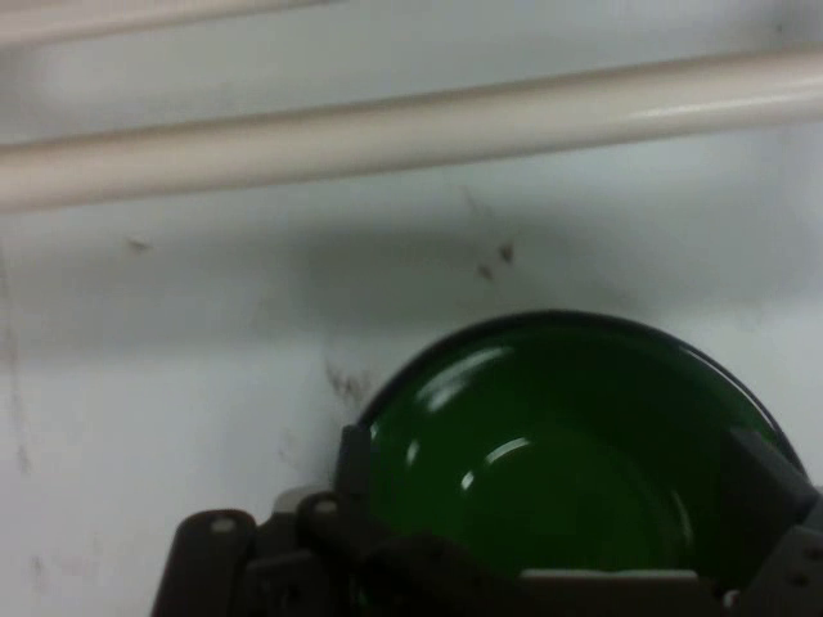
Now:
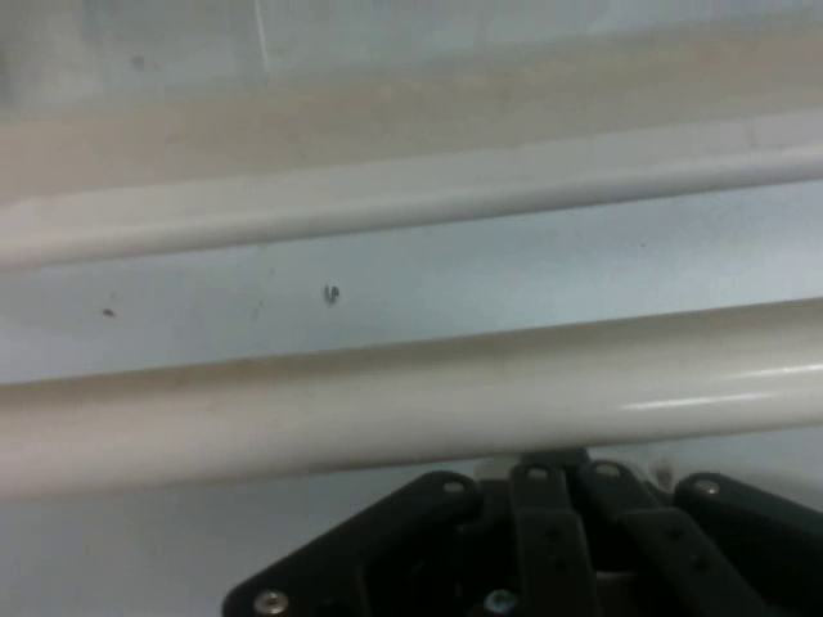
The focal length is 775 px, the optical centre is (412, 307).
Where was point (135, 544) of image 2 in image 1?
[134, 299]
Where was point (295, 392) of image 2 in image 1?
[180, 143]
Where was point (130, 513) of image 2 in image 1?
[130, 279]
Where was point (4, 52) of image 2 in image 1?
out of view
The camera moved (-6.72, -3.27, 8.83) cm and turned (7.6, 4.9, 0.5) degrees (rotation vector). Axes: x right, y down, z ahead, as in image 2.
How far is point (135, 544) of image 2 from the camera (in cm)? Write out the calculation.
Same point in image 1: (134, 299)
Lens distortion: small
With the camera's turn undone = (134, 299) rotated by (-7.6, -4.9, -0.5) degrees = (54, 407)
Shift in y = 407 − 544 = -137 px
Pixels from centre = 407 − 307 = 100 px
Depth = (focal length × move down − pixels from centre × move ahead) / shift = (775 × (-3.27) − 100 × 8.83) / (-137) = (-2534.25 − 883) / (-137) = -3417.25 / (-137) = 24.9 cm
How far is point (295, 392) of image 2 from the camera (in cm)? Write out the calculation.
Same point in image 1: (180, 143)
Lens distortion: small
With the camera's turn undone = (180, 143) rotated by (-7.6, -4.9, -0.5) degrees = (110, 247)
Shift in x = 110 − 295 = -185 px
Pixels from centre = 110 − 412 = -302 px
Depth = (focal length × move right − pixels from centre × move ahead) / shift = (775 × (-6.72) − (-302) × 8.83) / (-185) = (-5208 − (-2666.66)) / (-185) = -2541.34 / (-185) = 13.7 cm
